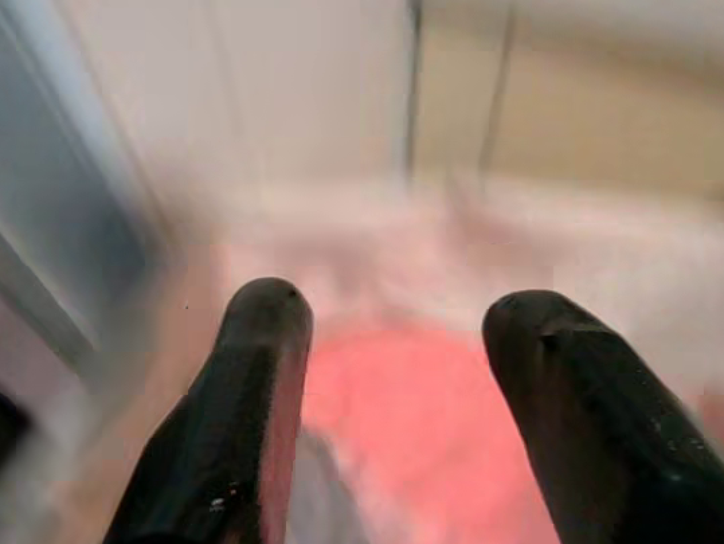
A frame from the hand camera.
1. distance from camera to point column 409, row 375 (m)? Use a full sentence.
The camera's distance to point column 409, row 375 comes out to 0.291 m.
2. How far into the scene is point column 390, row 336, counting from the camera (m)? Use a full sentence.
Along the camera's viewing axis, point column 390, row 336 is 0.301 m out.
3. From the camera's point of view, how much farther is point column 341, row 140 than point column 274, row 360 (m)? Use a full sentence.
Seen from the camera, point column 341, row 140 lies further off than point column 274, row 360 by about 0.278 m.
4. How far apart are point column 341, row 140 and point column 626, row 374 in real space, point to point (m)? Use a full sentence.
distance from point column 341, row 140 to point column 626, row 374 is roughly 0.303 m
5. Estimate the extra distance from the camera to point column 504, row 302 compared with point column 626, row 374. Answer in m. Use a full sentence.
In this image, point column 504, row 302 is behind point column 626, row 374 by roughly 0.031 m.
